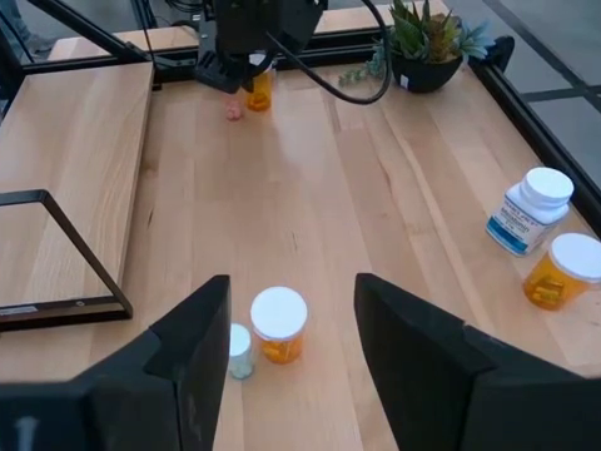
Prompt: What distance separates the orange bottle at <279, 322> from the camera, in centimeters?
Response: Approximately 31.9 centimeters.

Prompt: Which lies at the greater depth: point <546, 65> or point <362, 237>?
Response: Looks like point <546, 65>.

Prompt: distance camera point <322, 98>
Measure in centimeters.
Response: 61.5 centimeters.

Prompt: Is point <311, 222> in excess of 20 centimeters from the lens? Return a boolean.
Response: True

